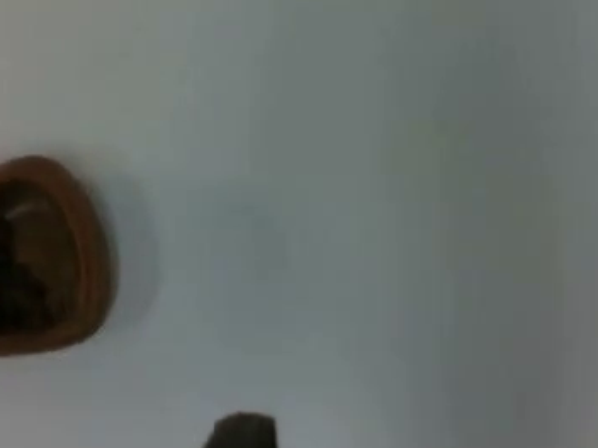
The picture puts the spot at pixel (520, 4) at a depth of 0.42m.
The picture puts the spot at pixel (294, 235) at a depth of 0.41m.
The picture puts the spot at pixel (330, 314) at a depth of 0.41m.
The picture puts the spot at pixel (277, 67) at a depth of 0.42m.
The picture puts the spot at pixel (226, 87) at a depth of 0.42m.
